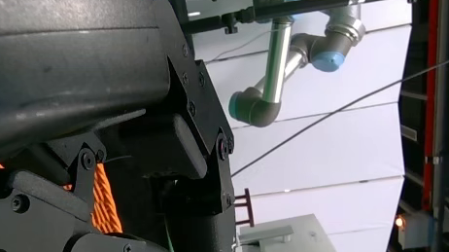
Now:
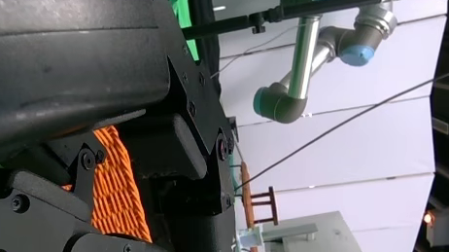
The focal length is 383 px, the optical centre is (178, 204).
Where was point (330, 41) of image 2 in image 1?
[303, 47]
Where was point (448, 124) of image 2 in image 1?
[416, 131]
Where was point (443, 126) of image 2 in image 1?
[411, 133]
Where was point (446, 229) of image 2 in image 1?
[417, 232]
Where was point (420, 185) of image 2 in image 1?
[390, 189]
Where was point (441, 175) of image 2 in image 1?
[410, 180]
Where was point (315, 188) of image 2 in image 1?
[290, 192]
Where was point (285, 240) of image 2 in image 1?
[262, 243]
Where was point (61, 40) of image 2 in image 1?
on the gripper
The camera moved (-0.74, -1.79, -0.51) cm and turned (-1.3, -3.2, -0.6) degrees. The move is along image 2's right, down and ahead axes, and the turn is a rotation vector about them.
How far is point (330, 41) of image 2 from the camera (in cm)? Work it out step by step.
Same point in image 1: (303, 47)
Lens distortion: small
With the camera's turn undone = (303, 47) rotated by (1.3, 3.2, 0.6) degrees = (330, 35)
Shift in y = 35 - 41 = -6 px, too small to triangulate
Depth ≈ 145.1 cm
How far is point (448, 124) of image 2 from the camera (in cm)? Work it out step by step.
Same point in image 1: (416, 131)
Lens distortion: too large to triangulate
Depth ≈ 386.7 cm
